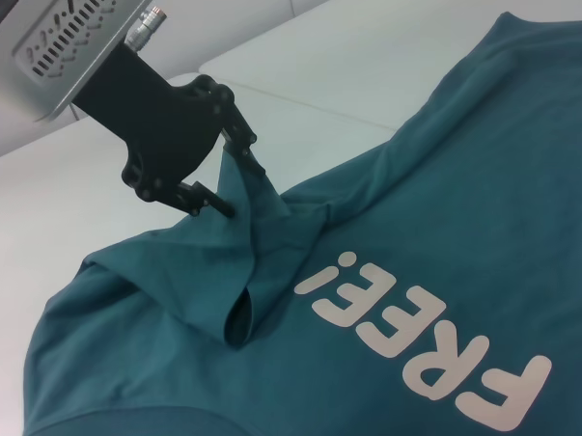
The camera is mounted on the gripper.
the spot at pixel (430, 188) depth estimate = 0.471m.
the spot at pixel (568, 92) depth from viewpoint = 0.546m.
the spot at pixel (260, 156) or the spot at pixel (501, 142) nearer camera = The spot at pixel (501, 142).
